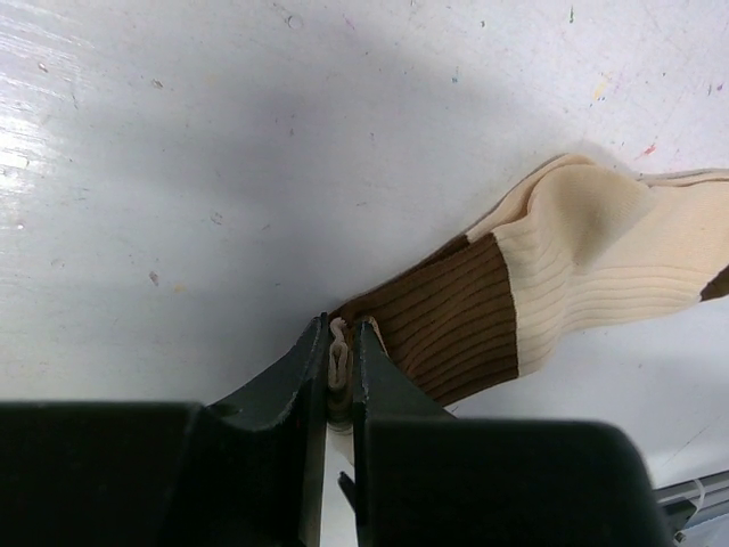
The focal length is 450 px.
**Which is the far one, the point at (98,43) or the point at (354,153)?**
The point at (354,153).

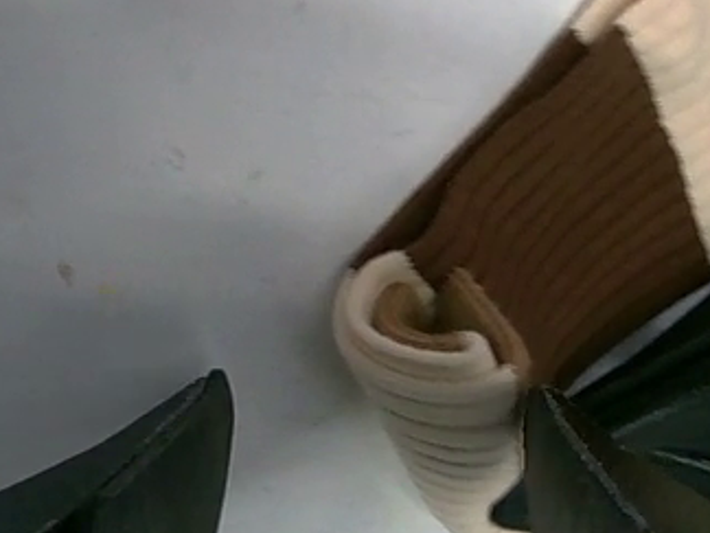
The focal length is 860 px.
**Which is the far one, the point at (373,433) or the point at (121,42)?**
The point at (373,433).

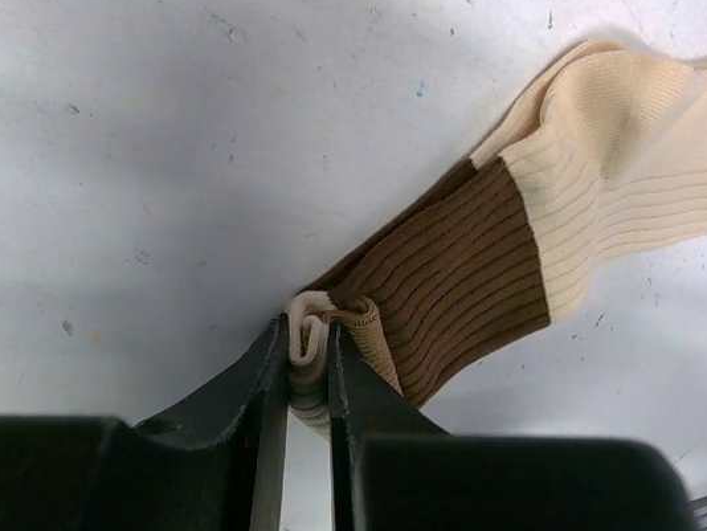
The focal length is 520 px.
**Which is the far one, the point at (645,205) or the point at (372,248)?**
The point at (645,205).

